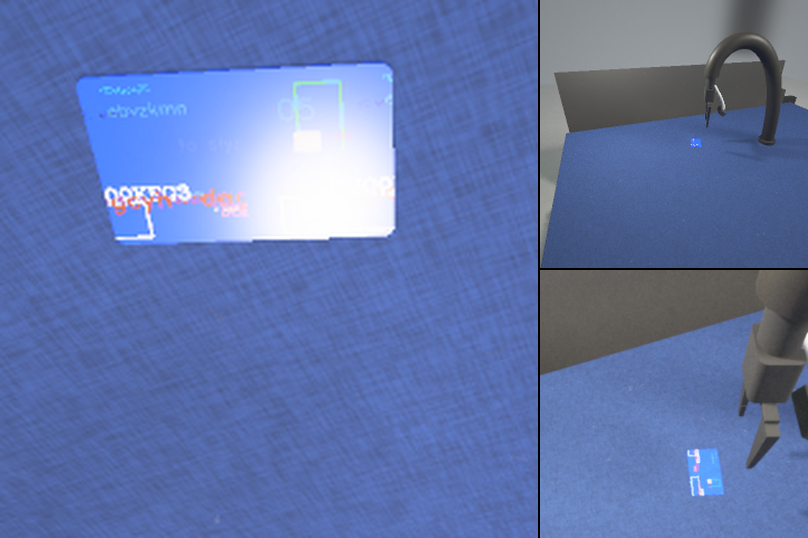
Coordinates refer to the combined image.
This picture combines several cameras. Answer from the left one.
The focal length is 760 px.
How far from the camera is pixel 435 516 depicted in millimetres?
305

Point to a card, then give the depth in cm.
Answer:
[245, 151], 21.7 cm

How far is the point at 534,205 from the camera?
0.715 feet

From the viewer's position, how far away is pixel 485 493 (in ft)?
0.964

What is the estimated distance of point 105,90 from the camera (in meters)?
0.210

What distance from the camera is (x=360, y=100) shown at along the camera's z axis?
0.670 feet

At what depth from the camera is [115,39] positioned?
0.665ft
